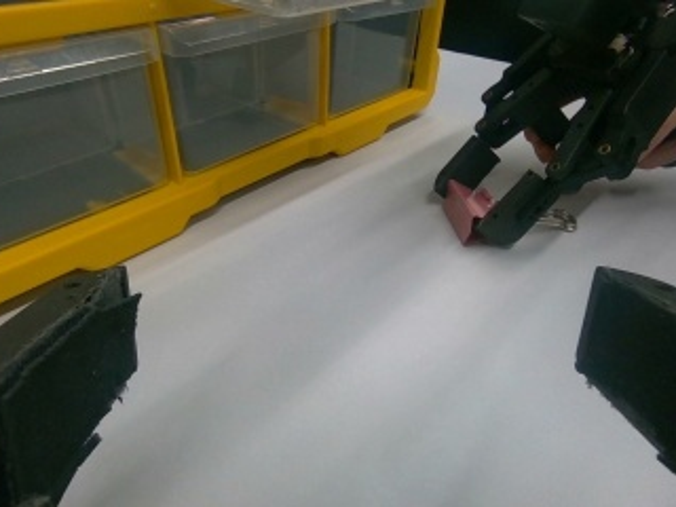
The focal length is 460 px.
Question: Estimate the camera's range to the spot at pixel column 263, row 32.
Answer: 24.1 centimeters

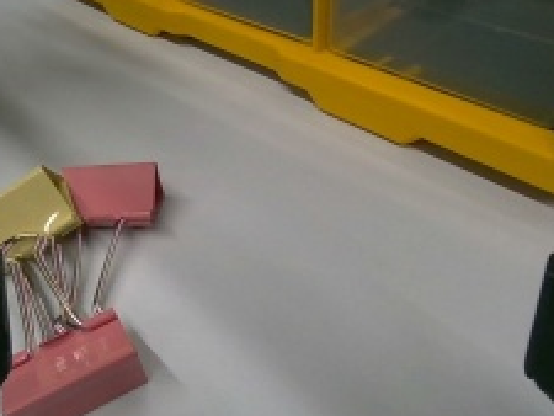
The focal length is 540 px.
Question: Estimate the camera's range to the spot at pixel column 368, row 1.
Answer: 24.2 centimeters

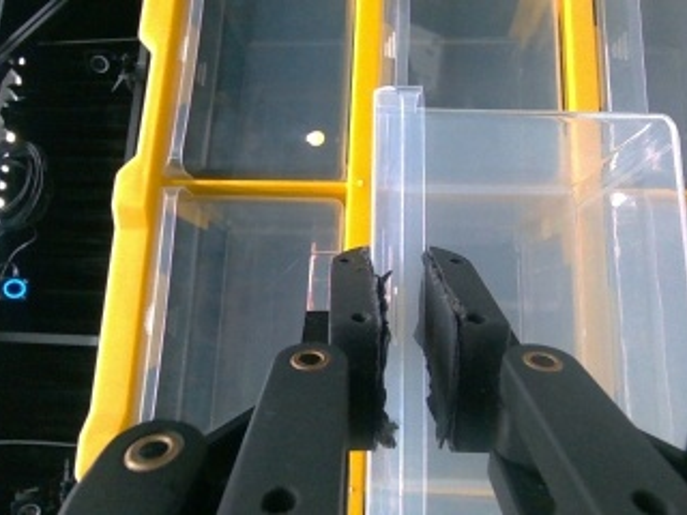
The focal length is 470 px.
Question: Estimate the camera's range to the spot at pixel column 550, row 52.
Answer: 20.9 centimeters

